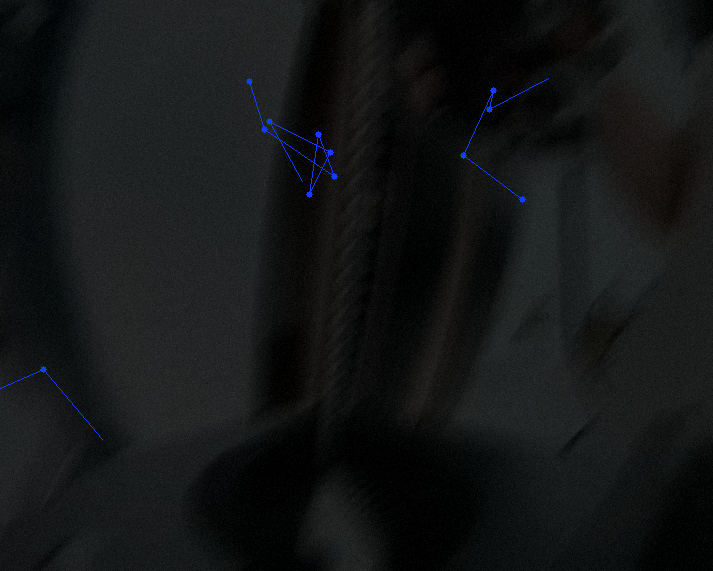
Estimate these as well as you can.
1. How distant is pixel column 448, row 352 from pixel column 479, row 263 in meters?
They're about 0.236 metres apart.
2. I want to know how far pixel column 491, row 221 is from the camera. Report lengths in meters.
Estimated at 0.457 metres.
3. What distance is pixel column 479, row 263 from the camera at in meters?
That's 0.490 metres.
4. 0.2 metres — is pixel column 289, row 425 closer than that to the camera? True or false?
True.
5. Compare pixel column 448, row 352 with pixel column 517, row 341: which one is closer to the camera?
Pixel column 448, row 352 is closest.
